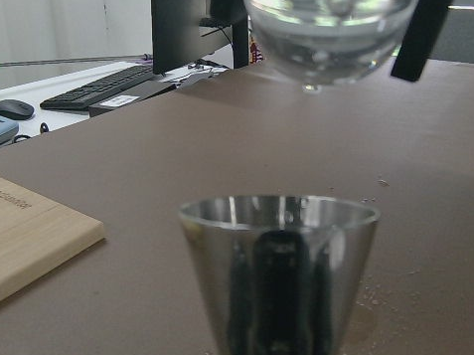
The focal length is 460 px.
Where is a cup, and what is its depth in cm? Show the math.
Pixel: (280, 260)
Edges: (198, 278), (359, 278)
Size in pixels = 359 − 198 = 161 px
Physical size ≈ 3.9 cm
Depth = focal length × physical size / size in pixels = 460 × 3.9 / 161 = 11.1 cm
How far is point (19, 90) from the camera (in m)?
1.34
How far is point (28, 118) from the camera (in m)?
1.08
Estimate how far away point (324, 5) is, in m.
0.09
